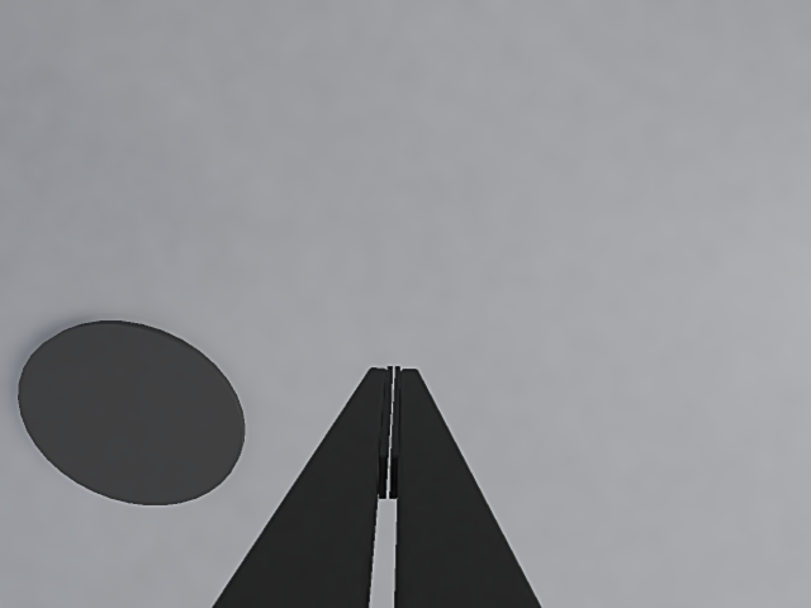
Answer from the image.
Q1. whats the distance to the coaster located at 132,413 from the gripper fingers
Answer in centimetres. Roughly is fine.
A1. 15 centimetres

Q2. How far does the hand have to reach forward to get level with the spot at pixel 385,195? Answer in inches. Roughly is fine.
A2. 2 inches

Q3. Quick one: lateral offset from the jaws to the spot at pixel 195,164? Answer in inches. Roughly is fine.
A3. left: 3 inches

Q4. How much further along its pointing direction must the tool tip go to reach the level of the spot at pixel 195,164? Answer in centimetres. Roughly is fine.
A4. 6 centimetres

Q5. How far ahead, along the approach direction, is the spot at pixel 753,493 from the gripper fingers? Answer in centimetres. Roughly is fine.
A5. 7 centimetres

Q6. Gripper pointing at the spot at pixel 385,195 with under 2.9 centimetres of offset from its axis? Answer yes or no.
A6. no

